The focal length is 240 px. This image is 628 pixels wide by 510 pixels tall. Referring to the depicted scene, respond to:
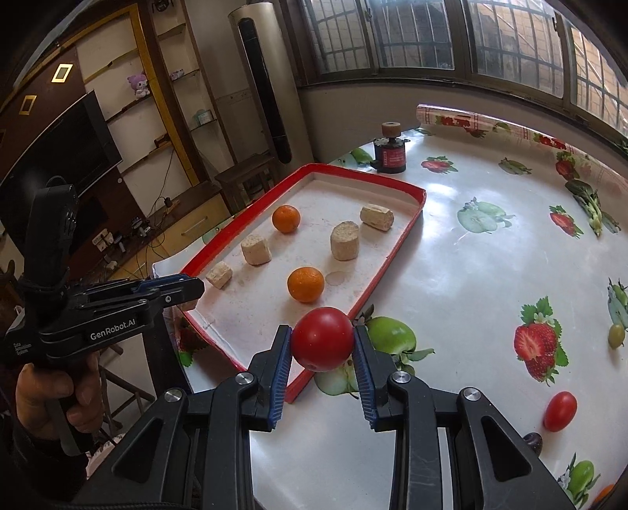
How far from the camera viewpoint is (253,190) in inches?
87.11

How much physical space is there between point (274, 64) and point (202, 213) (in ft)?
4.182

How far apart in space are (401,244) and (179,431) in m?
0.258

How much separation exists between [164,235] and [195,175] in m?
0.647

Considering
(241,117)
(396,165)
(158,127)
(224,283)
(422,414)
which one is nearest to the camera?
(422,414)

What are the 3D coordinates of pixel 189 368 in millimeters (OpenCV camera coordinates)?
(-123, 93, 190)

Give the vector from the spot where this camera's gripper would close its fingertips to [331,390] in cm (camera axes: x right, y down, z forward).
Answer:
(0.8, 6.0, 4.8)

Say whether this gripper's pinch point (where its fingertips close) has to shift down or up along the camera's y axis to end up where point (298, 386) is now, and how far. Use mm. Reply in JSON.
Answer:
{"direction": "down", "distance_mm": 51}

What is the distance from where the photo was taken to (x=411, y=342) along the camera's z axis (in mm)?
191

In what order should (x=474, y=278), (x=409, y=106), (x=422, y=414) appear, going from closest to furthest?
(x=422, y=414) → (x=474, y=278) → (x=409, y=106)

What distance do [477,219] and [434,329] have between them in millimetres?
187

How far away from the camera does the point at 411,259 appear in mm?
254

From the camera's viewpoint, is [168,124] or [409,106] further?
[168,124]

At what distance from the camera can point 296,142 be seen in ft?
5.964

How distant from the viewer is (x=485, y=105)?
0.824 meters

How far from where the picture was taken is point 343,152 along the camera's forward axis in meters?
1.907

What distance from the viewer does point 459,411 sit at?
0.061m

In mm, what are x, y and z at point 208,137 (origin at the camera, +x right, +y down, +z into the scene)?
(-931, -1101, 1628)

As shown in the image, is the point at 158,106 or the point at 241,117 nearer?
the point at 158,106

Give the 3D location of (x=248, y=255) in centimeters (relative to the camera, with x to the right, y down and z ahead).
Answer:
(-8.3, -1.6, 27.0)

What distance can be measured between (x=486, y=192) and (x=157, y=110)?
6.998ft

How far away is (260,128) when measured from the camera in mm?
1874

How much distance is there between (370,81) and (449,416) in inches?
70.99

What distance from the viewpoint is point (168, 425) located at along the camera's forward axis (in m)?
0.051

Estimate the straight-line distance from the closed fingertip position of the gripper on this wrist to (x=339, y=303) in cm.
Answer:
10.3

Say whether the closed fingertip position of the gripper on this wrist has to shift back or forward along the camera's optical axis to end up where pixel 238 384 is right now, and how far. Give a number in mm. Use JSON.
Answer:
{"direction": "back", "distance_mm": 55}
